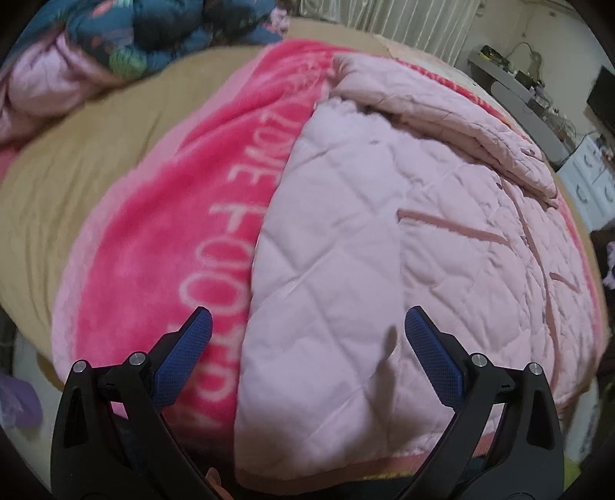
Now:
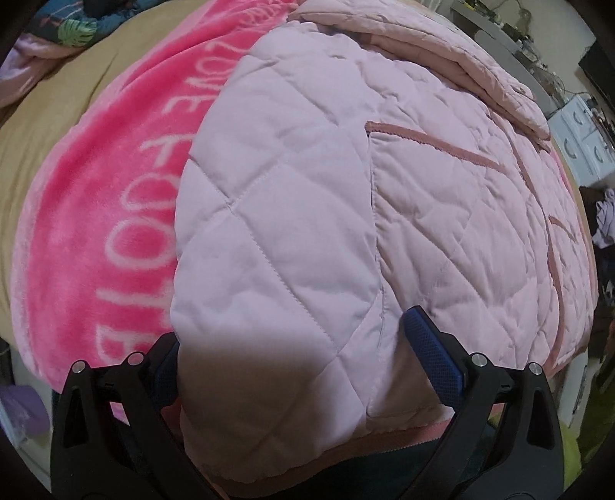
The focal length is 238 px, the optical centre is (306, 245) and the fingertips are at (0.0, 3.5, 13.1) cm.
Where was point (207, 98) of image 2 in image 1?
[266, 172]
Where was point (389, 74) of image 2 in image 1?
[416, 159]
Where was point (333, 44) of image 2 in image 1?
[370, 127]
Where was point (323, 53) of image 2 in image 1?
[363, 140]
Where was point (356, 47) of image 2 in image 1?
[388, 128]
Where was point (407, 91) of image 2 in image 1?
[430, 175]
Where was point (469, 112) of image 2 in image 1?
[481, 189]
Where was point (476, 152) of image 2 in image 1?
[483, 228]
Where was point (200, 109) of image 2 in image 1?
[262, 182]
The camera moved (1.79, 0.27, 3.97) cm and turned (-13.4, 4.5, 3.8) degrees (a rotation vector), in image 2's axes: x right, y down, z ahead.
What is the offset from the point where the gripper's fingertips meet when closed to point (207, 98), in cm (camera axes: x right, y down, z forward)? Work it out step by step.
Same point in image 1: (266, 172)
Lens distortion: too large to triangulate
Estimated depth ≈ 14.4 cm
Right of the camera ≈ -7.6 cm
Down from the camera ≈ -11.2 cm
From the fingertips = (right, down, depth) − fingertips = (-7.6, -11.2, 14.4) − (0.0, 3.5, 13.1) = (-7.6, -14.7, 1.3) cm
Would the fingertips close on that exact spot? no
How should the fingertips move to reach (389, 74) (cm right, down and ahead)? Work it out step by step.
Same point in image 1: (416, 159)
Lens distortion: too large to triangulate
Estimated depth ≈ 16.1 cm
Right of the camera ≈ 7.3 cm
Down from the camera ≈ -15.2 cm
From the fingertips = (right, down, depth) − fingertips = (7.3, -15.2, 16.1) − (0.0, 3.5, 13.1) = (7.3, -18.7, 3.0) cm
Would the fingertips close on that exact spot? no
